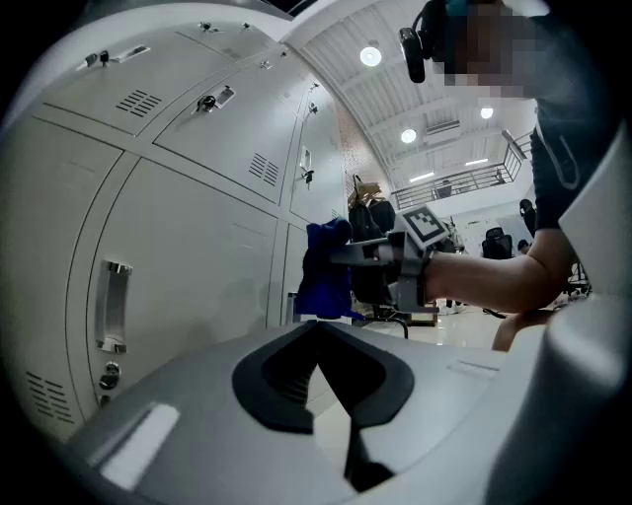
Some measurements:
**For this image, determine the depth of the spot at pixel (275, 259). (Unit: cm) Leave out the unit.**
27.9

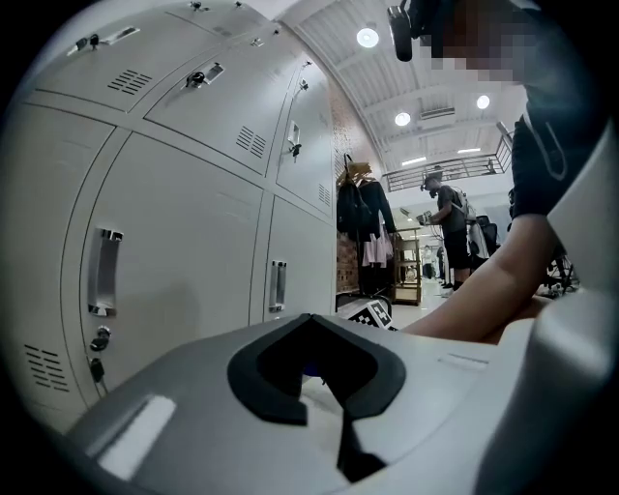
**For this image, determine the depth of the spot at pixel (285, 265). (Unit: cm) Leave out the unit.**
32.2

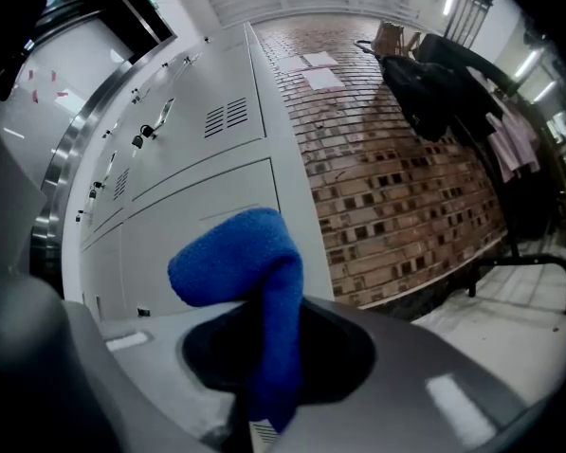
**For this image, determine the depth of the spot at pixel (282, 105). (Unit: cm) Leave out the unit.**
15.0

